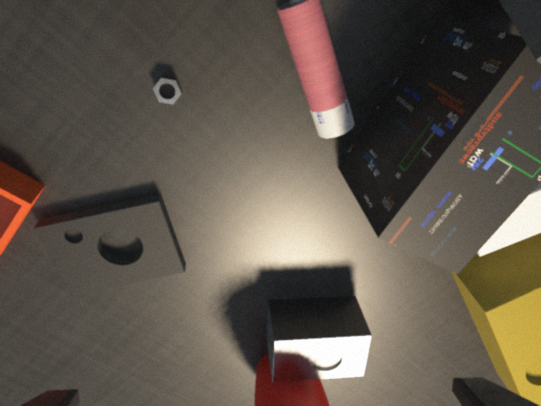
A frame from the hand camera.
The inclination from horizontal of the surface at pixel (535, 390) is 0 deg.
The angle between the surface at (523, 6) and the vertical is 0 deg.
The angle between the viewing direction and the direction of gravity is 30 deg.
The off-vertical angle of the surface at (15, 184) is 0 deg.
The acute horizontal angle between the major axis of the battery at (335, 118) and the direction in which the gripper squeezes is 70 deg.
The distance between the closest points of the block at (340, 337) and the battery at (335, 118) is 0.129 m.
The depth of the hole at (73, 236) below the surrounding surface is 0.004 m.
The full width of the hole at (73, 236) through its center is 0.011 m.
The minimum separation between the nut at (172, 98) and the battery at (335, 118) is 0.061 m.
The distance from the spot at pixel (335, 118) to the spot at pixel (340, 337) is 0.144 m.
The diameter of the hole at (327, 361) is 0.020 m.
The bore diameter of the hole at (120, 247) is 0.027 m.
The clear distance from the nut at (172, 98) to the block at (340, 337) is 0.156 m.
